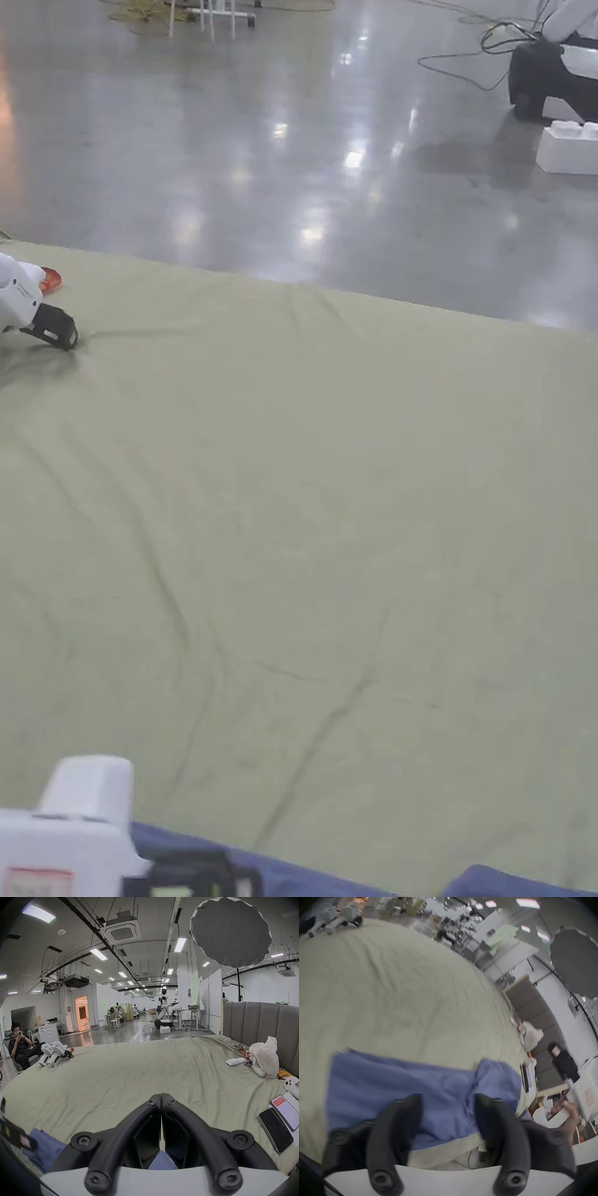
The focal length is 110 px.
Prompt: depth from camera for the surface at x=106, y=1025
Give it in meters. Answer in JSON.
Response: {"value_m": 6.57}

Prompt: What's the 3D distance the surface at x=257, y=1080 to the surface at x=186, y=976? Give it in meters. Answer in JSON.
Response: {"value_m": 6.16}

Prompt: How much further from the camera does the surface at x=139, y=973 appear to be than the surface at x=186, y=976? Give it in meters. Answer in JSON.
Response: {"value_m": 1.86}

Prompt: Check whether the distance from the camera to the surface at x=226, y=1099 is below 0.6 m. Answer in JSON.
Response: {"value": true}

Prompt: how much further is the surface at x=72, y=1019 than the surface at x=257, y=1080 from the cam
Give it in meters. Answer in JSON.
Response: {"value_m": 5.90}

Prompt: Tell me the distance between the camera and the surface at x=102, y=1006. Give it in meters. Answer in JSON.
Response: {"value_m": 6.46}

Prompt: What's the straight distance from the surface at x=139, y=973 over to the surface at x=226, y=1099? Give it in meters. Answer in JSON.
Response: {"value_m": 8.48}

